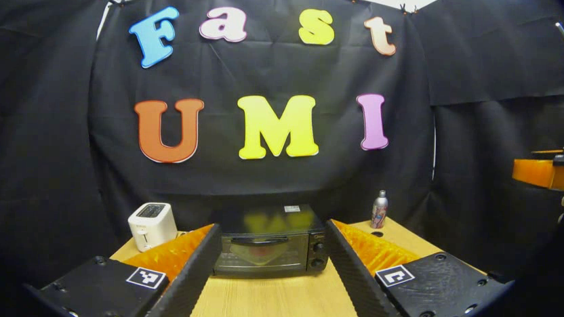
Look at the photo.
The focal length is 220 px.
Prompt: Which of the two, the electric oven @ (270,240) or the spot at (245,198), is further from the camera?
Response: the spot at (245,198)

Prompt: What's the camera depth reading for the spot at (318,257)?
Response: 19.5 inches

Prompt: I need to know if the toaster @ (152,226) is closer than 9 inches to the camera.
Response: no

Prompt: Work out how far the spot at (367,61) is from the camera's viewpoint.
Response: 35.5 inches

